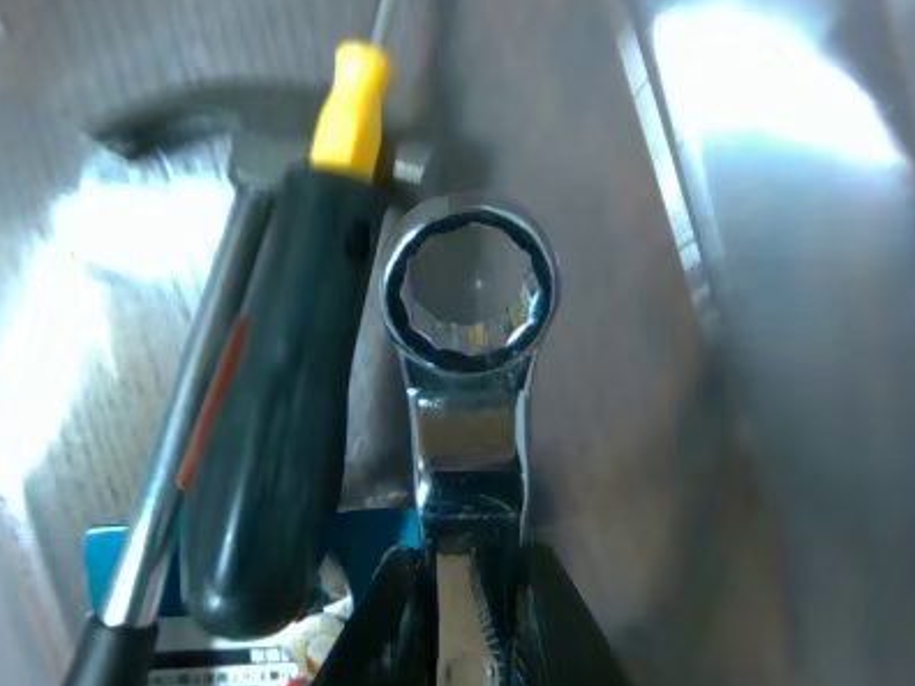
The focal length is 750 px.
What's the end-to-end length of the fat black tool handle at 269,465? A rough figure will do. 7 cm.
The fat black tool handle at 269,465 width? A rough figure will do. 2 cm.
